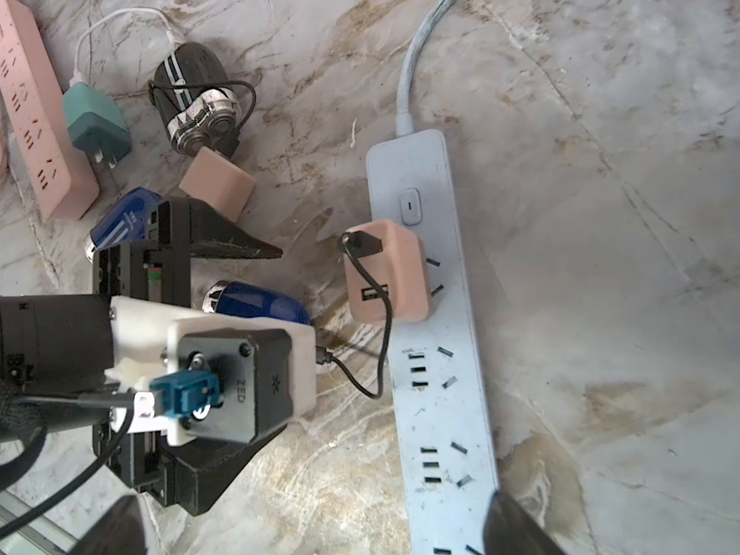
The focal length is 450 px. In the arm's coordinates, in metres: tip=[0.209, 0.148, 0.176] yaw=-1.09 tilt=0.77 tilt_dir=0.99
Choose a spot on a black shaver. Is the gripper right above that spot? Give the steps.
Black shaver: pixel (198, 100)
Where the gripper would land: (434, 429)
Error right in the image ≈ -0.144 m
Error up in the image ≈ 0.187 m
Image right, in the arm's axes = (cos(yaw), sin(yaw)) = (cos(-1.09), sin(-1.09)) = (0.462, -0.887)
Image up, in the arm's axes = (-sin(yaw), cos(yaw)) = (0.887, 0.462)
Move = error right × image right + error up × image up = -0.144 × (0.462, -0.887) + 0.187 × (0.887, 0.462) = (0.099, 0.214) m
Target = tip + move = (0.209, 0.148) + (0.099, 0.214) = (0.308, 0.362) m
Distance to move = √(0.099² + 0.214²) = 0.236 m
Lined up (within 0.02 m)? 0.236 ≥ 0.02, so no
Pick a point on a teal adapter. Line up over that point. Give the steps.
Teal adapter: pixel (94, 122)
Where the gripper would land: (434, 429)
Error right in the image ≈ -0.238 m
Error up in the image ≈ 0.191 m
Image right, in the arm's axes = (cos(yaw), sin(yaw)) = (cos(-1.09), sin(-1.09)) = (0.462, -0.887)
Image up, in the arm's axes = (-sin(yaw), cos(yaw)) = (0.887, 0.462)
Move = error right × image right + error up × image up = -0.238 × (0.462, -0.887) + 0.191 × (0.887, 0.462) = (0.059, 0.299) m
Target = tip + move = (0.209, 0.148) + (0.059, 0.299) = (0.268, 0.447) m
Distance to move = √(0.059² + 0.299²) = 0.305 m
Lined up to begin with (within 0.02 m)? 0.305 ≥ 0.02, so no
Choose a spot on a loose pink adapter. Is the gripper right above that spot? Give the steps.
Loose pink adapter: pixel (217, 184)
Where the gripper would land: (434, 429)
Error right in the image ≈ -0.131 m
Error up in the image ≈ 0.133 m
Image right, in the arm's axes = (cos(yaw), sin(yaw)) = (cos(-1.09), sin(-1.09)) = (0.462, -0.887)
Image up, in the arm's axes = (-sin(yaw), cos(yaw)) = (0.887, 0.462)
Move = error right × image right + error up × image up = -0.131 × (0.462, -0.887) + 0.133 × (0.887, 0.462) = (0.057, 0.178) m
Target = tip + move = (0.209, 0.148) + (0.057, 0.178) = (0.266, 0.326) m
Distance to move = √(0.057² + 0.178²) = 0.187 m
Lined up (within 0.02 m)? 0.187 ≥ 0.02, so no
